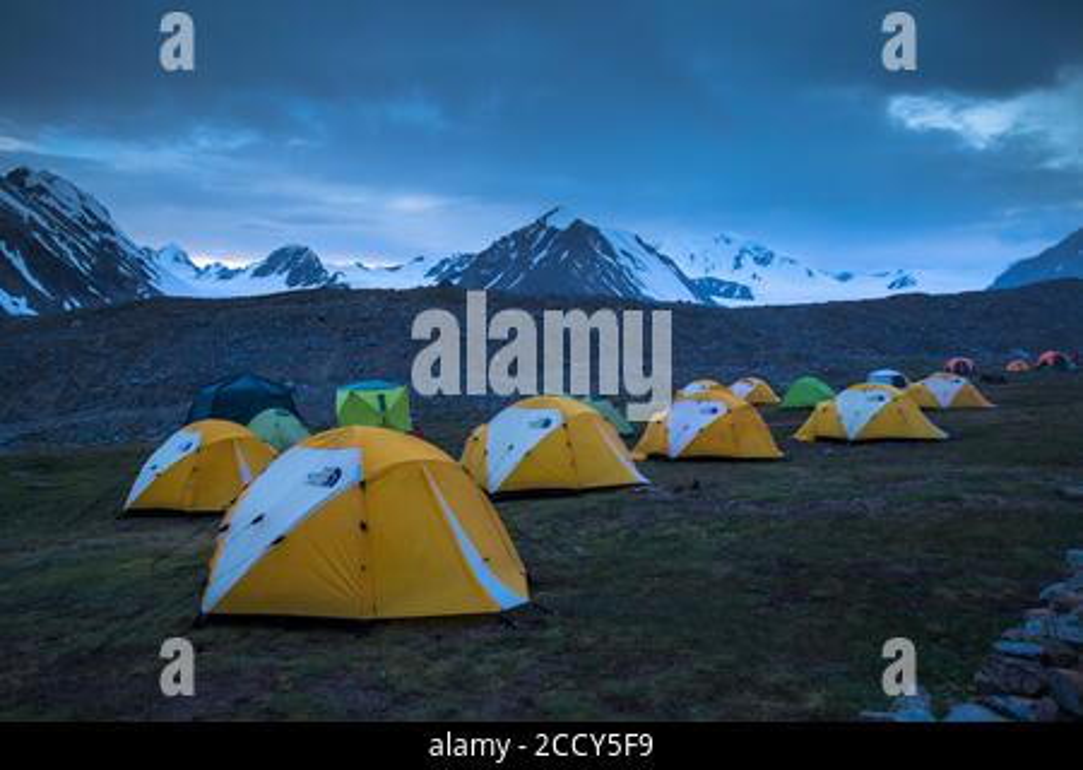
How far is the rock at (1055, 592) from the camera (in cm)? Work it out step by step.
Edges: (1039, 597), (1074, 587)
True size ≈ 43.1 cm
Size in the image = √((1074 − 1039)² + (597 − 587)²) = 36 px
Focal length ≈ 840 px
Distance = focal length × true size / size in the image = 840 × 43.1 / 36 = 1005.7 cm
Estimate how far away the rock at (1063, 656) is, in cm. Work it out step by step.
Edges: (1044, 656), (1082, 656)
True size ≈ 34.1 cm
Size in the image = 1082 − 1044 = 38 px
Distance = focal length × true size / size in the image = 840 × 34.1 / 38 = 753.8 cm
